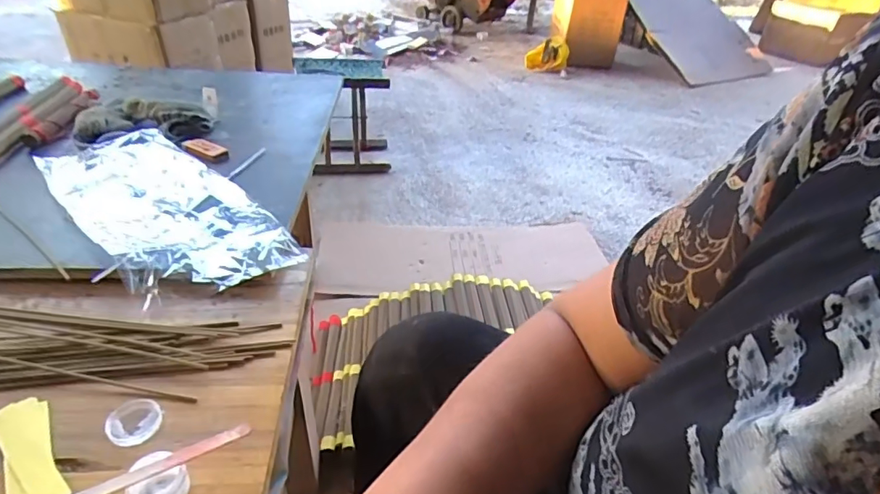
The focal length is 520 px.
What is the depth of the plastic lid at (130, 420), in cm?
40.4
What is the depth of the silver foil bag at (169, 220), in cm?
63.0
